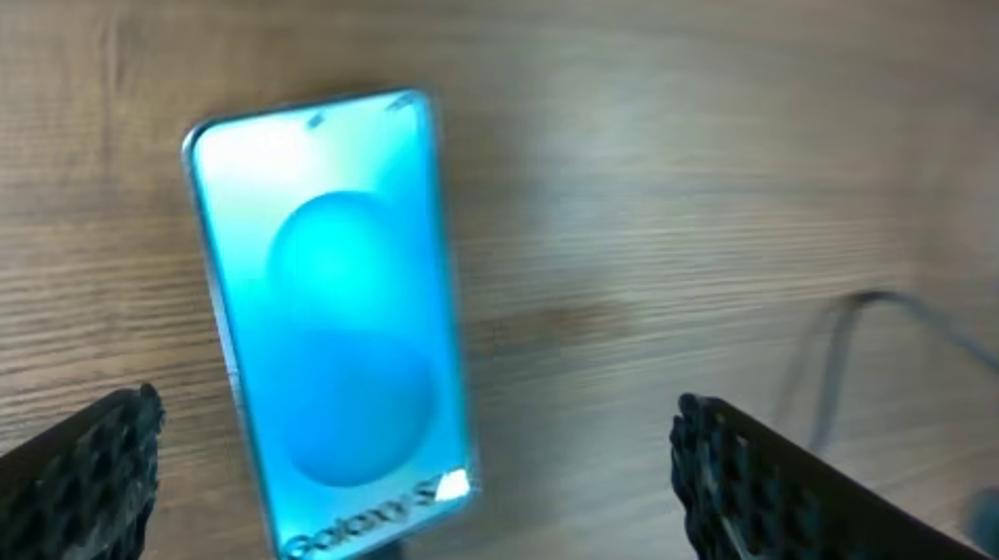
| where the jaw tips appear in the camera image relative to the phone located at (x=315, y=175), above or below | Below. |
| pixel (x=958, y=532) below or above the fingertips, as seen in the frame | Below. |
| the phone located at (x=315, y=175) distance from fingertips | 0.104 meters. |
